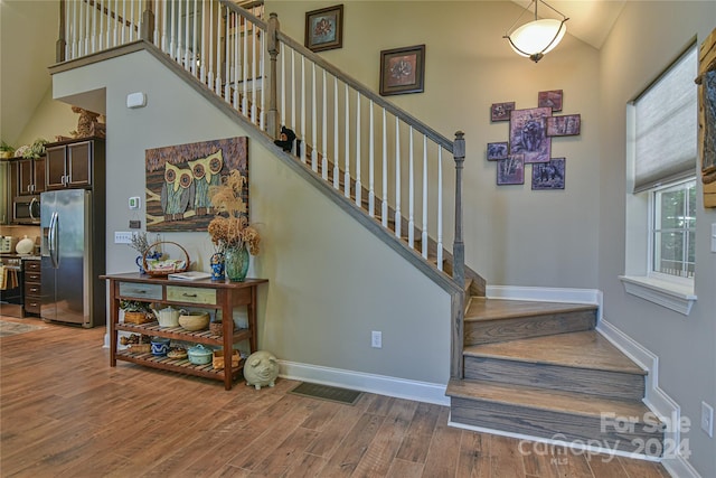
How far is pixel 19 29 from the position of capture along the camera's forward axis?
16.4 feet

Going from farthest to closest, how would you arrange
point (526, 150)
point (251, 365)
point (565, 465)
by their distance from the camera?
point (526, 150), point (251, 365), point (565, 465)

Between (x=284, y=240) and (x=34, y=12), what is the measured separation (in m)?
5.59

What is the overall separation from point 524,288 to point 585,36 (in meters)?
2.28

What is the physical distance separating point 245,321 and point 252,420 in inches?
36.2

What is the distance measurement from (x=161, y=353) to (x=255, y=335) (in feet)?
2.89

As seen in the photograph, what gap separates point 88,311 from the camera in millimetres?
4387

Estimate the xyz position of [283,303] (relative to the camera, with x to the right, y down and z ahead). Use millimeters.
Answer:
(-612, 534, 2887)

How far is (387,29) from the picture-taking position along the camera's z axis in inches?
147

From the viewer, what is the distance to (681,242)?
201 cm

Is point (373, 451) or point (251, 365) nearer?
point (373, 451)

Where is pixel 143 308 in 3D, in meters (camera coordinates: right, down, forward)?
(-1.98, 0.64, 3.25)

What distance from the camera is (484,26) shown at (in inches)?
134

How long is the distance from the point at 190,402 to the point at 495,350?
2.14 metres

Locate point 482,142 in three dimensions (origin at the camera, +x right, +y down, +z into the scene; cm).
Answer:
(122, -94, 344)

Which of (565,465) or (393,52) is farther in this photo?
(393,52)

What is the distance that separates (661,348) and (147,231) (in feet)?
13.3

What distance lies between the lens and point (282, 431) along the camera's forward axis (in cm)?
209

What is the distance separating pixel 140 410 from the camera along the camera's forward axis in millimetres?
2330

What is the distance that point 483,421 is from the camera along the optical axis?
6.97 ft

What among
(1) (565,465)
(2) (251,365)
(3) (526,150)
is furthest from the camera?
(3) (526,150)

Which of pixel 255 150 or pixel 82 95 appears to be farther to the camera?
pixel 82 95

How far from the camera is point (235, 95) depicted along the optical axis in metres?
3.13
